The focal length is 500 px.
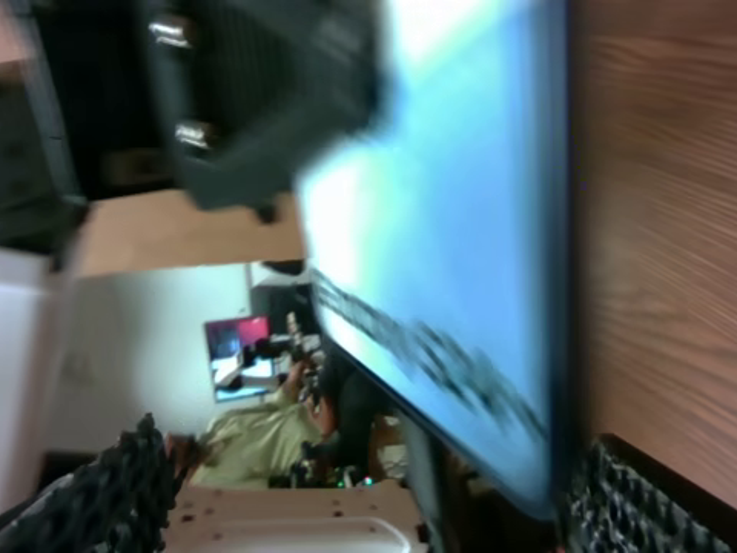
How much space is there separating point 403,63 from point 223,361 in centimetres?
350.9

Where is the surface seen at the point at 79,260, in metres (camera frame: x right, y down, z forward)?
(-0.135, -0.008, 0.237)

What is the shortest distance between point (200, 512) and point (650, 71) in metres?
0.42

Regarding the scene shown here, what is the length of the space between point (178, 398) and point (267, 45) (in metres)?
3.91

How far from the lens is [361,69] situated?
2.52 inches

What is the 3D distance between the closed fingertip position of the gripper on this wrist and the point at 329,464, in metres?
1.73

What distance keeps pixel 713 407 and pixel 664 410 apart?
40 mm

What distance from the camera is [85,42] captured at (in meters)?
0.12

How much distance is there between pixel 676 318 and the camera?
1.045 feet

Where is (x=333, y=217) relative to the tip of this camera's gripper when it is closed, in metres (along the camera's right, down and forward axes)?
(-0.010, -0.046, 0.001)

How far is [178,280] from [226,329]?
0.53 meters

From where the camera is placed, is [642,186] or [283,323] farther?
[283,323]

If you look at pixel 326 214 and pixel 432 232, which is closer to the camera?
pixel 432 232

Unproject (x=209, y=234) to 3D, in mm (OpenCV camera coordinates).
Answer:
(-268, -72, 856)

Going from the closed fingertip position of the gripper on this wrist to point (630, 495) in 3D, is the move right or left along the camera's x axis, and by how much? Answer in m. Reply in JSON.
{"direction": "right", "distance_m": 0.038}

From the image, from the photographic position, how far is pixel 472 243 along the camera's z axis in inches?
2.26

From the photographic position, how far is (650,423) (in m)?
0.35

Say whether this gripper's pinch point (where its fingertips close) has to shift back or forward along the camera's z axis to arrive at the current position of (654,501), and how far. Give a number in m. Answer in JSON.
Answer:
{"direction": "back", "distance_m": 0.025}

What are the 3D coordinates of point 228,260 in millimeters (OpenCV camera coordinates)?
(-240, -28, 868)

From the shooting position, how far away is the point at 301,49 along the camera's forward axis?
0.07m

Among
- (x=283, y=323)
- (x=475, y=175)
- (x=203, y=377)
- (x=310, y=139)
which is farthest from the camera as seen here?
(x=203, y=377)

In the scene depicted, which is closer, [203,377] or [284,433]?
[284,433]

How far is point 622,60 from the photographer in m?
0.34

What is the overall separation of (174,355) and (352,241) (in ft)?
12.49

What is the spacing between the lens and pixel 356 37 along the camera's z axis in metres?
0.06

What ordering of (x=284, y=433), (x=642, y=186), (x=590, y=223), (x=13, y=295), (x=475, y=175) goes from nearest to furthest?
1. (x=475, y=175)
2. (x=13, y=295)
3. (x=642, y=186)
4. (x=590, y=223)
5. (x=284, y=433)

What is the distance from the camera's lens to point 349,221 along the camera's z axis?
0.09 m
